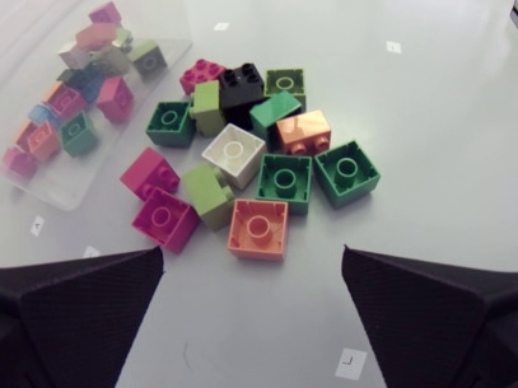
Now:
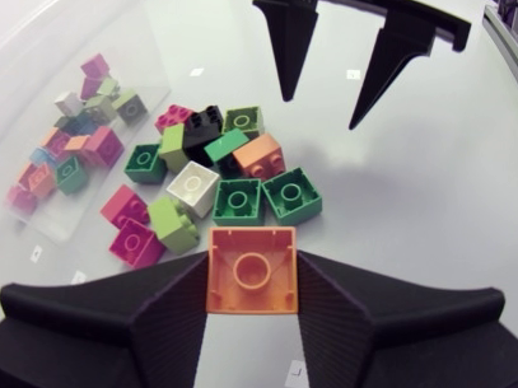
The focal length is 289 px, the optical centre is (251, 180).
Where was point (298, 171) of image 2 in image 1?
[353, 144]
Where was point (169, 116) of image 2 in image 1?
[197, 71]
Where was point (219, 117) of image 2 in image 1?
[258, 77]
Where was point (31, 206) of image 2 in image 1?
[30, 170]
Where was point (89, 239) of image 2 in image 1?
[102, 209]
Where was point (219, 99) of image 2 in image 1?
[250, 57]
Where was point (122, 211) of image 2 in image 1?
[148, 180]
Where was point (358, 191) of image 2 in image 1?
[407, 170]
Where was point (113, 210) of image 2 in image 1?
[137, 178]
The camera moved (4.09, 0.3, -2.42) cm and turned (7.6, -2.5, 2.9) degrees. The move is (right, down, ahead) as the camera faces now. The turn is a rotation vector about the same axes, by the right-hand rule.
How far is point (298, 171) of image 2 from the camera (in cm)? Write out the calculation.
Match in image 1: (353, 144)
Lens distortion: too large to triangulate
Depth by eye ≈ 20.4 cm
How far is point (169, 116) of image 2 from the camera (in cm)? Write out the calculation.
Match in image 1: (197, 71)
Lens distortion: too large to triangulate
Depth by eye ≈ 27.9 cm
